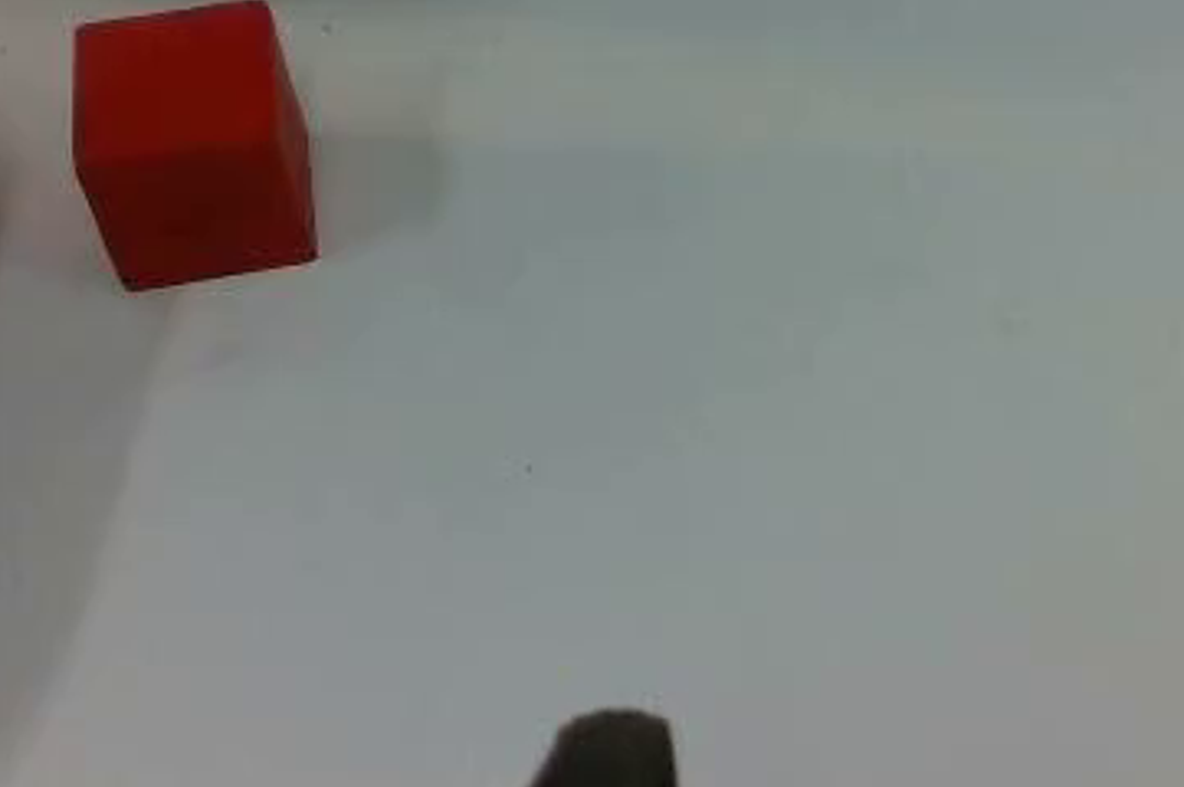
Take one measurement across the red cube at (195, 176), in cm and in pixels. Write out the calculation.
Physical size ~ 6.6 cm
Endpoints: (170, 14), (211, 280)
Size in pixels = sqrt((211 - 170)**2 + (280 - 14)**2) = 269 px
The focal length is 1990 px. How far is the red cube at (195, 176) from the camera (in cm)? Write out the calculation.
Distance from the camera = focal length * physical size / size in pixels = 1990 * 6.6 / 269 = 48.8 cm
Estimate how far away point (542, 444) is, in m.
0.470
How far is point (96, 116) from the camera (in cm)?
47.5
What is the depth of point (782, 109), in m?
0.541
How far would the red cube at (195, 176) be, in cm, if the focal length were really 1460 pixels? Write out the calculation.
Distance from the camera = focal length * physical size / size in pixels = 1460 * 6.6 / 269 = 35.8 cm
